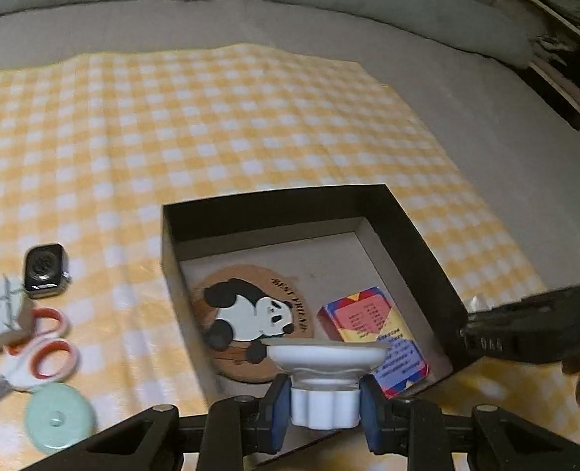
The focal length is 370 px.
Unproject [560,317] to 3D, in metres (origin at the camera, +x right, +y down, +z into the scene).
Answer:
(0.138, 0.037, 0.149)

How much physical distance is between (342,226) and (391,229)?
51 mm

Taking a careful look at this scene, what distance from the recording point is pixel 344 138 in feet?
1.587

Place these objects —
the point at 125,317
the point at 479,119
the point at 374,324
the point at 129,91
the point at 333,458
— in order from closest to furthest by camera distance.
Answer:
the point at 333,458
the point at 125,317
the point at 374,324
the point at 129,91
the point at 479,119

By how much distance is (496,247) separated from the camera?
1.483 ft

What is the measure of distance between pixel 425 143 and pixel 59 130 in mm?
532

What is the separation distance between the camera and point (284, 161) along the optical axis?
418mm

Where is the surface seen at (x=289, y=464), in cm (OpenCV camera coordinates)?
(-0.3, 15.2, 21.4)

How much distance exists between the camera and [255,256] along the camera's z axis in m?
0.320

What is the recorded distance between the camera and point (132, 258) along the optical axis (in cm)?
28.7

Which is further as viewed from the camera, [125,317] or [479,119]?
[479,119]

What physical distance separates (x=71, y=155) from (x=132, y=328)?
21.7 centimetres

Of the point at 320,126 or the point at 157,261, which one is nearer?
the point at 157,261

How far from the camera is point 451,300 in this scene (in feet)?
0.893

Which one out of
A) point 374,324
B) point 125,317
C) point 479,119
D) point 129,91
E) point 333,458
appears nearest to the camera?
point 333,458

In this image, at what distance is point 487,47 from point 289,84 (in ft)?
3.525

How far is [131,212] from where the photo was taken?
1.038 feet

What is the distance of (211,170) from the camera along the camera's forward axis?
37.9 centimetres

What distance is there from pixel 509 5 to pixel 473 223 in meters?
1.564

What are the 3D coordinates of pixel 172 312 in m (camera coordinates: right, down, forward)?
(-0.090, 0.056, 0.268)

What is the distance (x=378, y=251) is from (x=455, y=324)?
0.108 m

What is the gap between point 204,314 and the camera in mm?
263
